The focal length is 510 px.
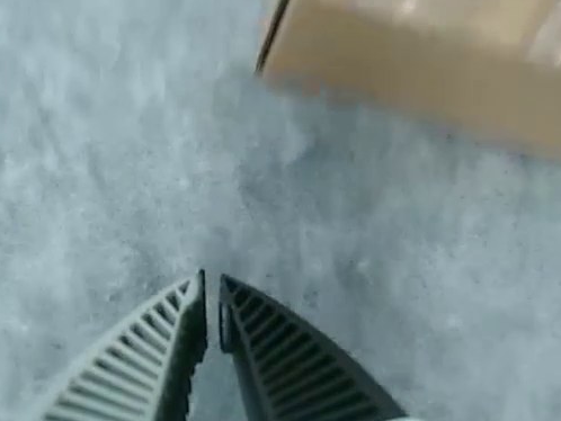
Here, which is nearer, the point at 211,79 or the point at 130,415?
the point at 130,415

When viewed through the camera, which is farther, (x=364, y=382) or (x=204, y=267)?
(x=204, y=267)

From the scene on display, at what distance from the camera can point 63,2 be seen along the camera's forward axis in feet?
0.562

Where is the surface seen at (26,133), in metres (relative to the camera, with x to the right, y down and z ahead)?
(-0.079, -0.024, 0.157)

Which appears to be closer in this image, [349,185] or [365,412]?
[365,412]

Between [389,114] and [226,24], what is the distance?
0.064 meters

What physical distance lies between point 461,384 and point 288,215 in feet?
0.247

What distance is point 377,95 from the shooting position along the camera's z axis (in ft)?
0.592

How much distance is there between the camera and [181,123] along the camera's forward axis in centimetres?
16.6

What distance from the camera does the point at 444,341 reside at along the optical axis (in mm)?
162

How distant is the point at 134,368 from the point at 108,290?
0.059 meters

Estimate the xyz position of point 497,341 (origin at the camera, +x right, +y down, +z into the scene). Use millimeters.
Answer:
(69, 42, 165)

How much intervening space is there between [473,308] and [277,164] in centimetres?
7.9

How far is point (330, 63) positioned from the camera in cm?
18.0

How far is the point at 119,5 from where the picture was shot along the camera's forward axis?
6.87 inches

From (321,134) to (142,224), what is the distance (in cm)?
6.6

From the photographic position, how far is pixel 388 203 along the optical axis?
17.1 cm

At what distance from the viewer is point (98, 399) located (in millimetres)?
88

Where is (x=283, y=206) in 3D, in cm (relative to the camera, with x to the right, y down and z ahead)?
(0.1, -0.1, 16.4)

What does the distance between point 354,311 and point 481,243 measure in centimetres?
5.0

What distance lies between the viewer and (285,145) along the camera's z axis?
0.170 metres
